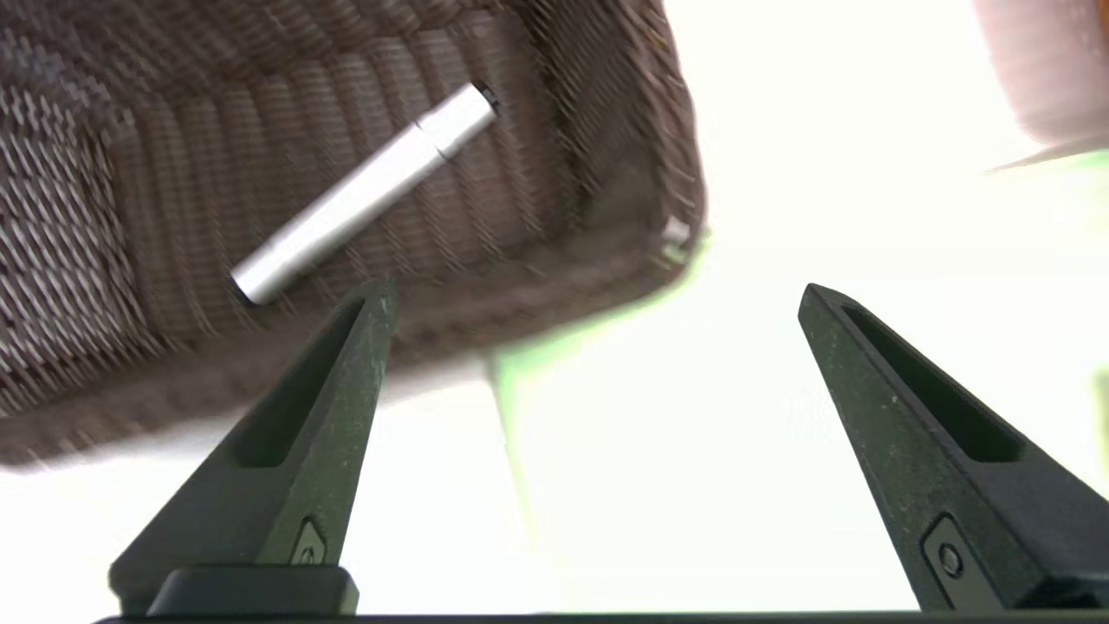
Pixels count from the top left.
Set the gripper width for the silver pen at x=364, y=191: how wide is it?
Options: 215mm | 105mm | 51mm | 25mm
Answer:
25mm
the depth at the dark brown basket at x=131, y=174?
Options: 488mm | 289mm | 171mm
Answer:
289mm
How far does the silver pen at x=364, y=191 extend at its longest?
Options: 262mm | 430mm | 707mm | 159mm
Answer:
159mm
Taking depth into account, what's the distance between the dark brown basket at x=131, y=174 and the silver pen at x=364, y=191?
Options: 129mm | 252mm
Answer:
129mm
